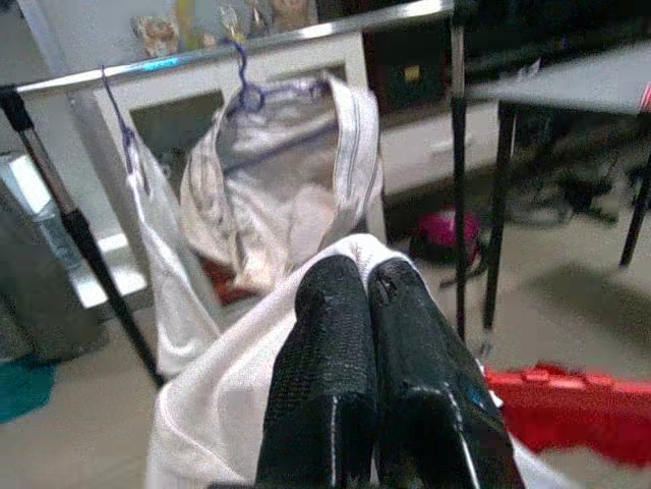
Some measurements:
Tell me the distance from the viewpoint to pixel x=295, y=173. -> 0.665 m
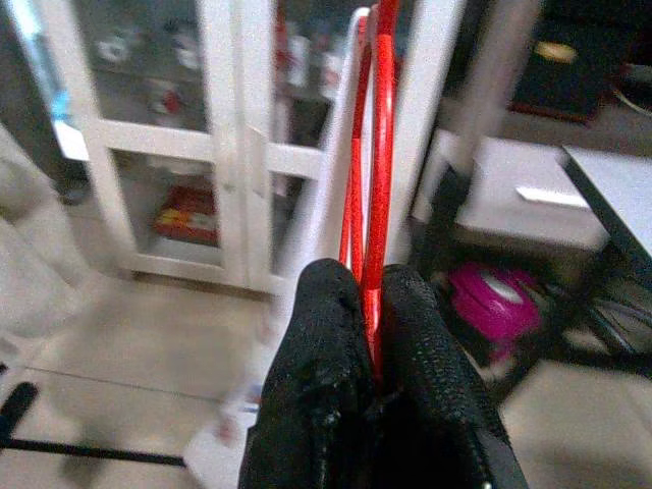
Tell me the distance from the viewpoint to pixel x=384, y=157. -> 0.082 m
